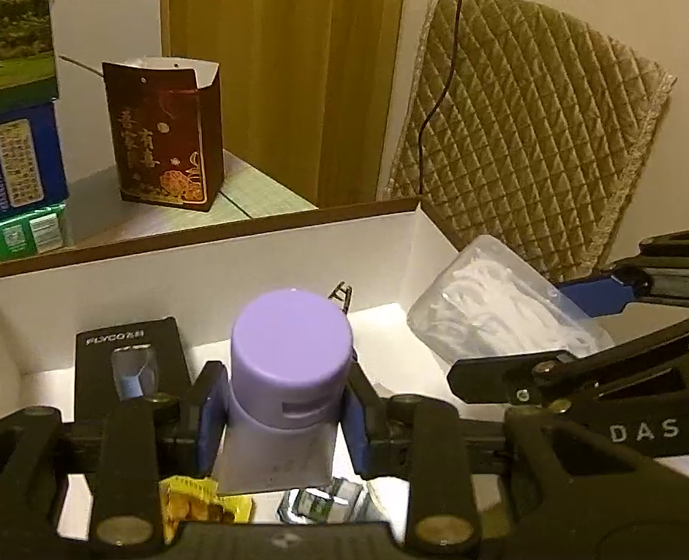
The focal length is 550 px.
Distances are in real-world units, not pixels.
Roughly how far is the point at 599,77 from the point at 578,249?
26.9 cm

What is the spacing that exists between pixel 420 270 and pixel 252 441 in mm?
336

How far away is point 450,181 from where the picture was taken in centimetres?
94.2

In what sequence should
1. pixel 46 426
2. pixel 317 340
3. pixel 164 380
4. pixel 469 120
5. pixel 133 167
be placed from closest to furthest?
pixel 46 426, pixel 317 340, pixel 164 380, pixel 133 167, pixel 469 120

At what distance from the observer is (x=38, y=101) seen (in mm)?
337

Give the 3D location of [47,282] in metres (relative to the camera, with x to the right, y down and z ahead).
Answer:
(-0.204, 0.004, 0.336)

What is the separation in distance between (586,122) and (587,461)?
771mm

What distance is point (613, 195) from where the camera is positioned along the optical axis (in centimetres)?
74.4

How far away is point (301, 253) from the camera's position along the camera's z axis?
1.347 ft

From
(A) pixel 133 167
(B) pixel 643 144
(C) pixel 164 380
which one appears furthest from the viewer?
(B) pixel 643 144

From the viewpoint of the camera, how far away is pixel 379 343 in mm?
459

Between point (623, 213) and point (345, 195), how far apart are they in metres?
0.516

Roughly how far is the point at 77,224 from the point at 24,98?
22.4cm

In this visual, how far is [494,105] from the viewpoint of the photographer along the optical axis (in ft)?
2.713

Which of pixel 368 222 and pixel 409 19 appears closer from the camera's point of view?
pixel 368 222

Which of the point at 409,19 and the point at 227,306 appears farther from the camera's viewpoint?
the point at 409,19

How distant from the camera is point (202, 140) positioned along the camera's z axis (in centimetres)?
51.2

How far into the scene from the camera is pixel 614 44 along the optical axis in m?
0.663

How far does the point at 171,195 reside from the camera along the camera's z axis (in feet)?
1.827

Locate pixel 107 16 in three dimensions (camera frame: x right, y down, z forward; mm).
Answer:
(-304, -342, 601)

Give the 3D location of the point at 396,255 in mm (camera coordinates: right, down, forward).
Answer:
(44, -20, 452)

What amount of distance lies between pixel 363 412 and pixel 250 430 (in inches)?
1.20

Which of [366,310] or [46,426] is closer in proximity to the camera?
[46,426]
